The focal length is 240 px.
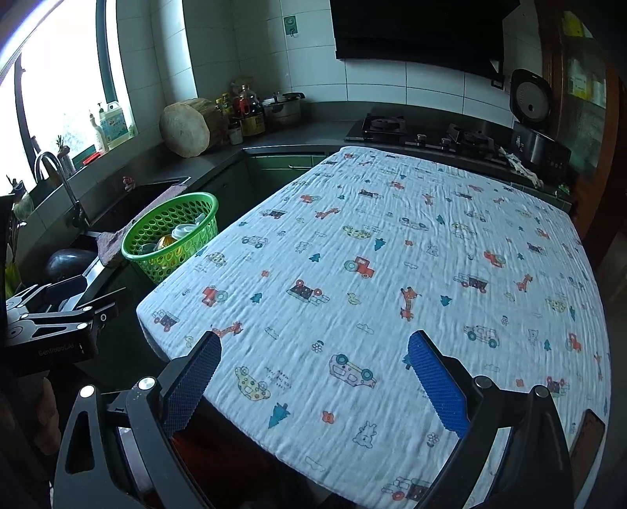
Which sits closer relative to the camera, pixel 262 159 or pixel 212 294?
pixel 212 294

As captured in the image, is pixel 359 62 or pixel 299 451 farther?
pixel 359 62

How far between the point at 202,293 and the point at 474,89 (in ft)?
4.966

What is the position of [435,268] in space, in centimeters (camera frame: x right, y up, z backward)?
(18.3, -0.3, -32.8)

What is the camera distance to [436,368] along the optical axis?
84mm

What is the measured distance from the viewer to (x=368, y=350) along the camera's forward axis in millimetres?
254

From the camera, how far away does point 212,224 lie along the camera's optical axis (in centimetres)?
51.8

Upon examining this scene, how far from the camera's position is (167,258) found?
43.8 centimetres

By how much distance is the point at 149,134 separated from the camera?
0.910 meters

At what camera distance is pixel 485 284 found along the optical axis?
0.293 meters

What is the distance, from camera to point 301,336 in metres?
0.277

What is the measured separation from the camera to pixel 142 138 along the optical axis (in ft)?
2.869

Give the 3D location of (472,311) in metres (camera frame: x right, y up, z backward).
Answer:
(0.212, -0.060, -0.266)

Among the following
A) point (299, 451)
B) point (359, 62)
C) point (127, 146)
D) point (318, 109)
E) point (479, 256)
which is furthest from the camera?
point (318, 109)

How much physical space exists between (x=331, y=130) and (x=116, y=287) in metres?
1.095

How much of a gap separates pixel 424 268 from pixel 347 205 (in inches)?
8.30

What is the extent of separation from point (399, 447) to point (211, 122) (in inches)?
46.09

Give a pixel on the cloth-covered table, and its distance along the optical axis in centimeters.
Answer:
(392, 274), 32.9 centimeters
